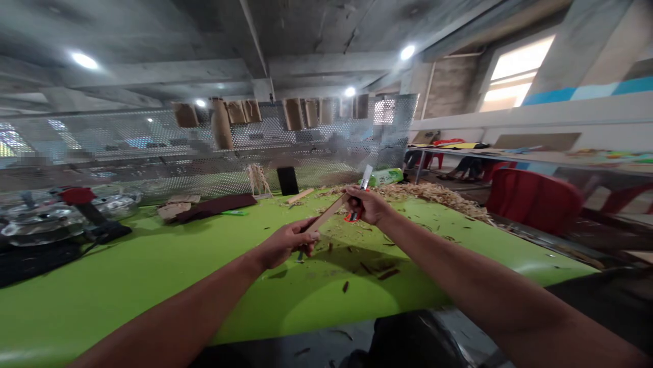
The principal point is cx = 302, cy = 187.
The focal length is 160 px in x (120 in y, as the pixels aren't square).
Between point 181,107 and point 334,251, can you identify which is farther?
point 181,107

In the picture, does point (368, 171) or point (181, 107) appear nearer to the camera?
point (368, 171)

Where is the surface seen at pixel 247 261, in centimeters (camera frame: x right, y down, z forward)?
(-9.0, 16.1, 26.4)

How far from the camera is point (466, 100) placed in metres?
4.724

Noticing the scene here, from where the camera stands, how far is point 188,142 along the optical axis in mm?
7651

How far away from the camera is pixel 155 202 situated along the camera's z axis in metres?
0.759

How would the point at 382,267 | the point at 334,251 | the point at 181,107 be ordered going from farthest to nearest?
the point at 181,107 → the point at 334,251 → the point at 382,267

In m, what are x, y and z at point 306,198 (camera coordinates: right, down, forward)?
(0.014, 0.069, 0.706)

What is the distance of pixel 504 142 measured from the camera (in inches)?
65.43

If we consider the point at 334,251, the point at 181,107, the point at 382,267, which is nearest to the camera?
the point at 382,267

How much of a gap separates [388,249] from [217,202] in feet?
2.227

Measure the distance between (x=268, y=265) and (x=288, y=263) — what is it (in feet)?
0.265

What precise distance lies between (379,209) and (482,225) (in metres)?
0.334

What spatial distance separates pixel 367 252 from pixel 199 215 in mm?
587

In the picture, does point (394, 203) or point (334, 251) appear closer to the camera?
point (334, 251)

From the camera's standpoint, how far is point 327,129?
712.7 cm

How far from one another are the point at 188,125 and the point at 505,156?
7.364 ft

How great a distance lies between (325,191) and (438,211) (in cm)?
42.3

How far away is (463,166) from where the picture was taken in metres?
2.970

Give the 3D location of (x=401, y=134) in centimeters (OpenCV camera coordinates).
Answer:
(44.9, -31.4, 74.1)

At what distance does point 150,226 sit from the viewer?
580mm

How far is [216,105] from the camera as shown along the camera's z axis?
1.858 ft

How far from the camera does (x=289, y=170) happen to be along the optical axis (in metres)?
0.754
